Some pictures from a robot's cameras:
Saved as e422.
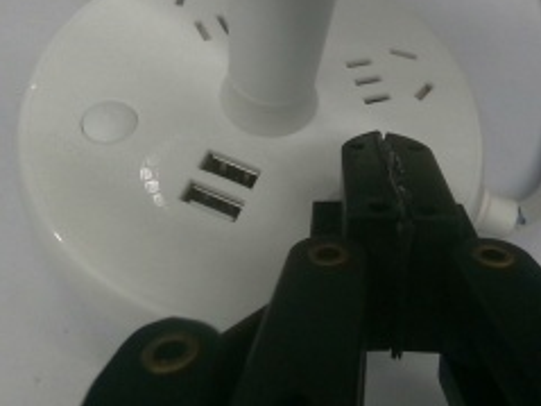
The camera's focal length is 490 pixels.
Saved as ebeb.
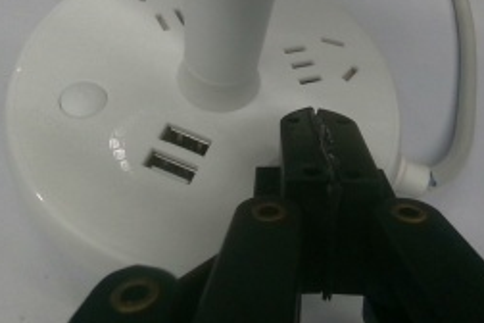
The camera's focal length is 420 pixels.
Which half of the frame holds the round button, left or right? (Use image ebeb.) left
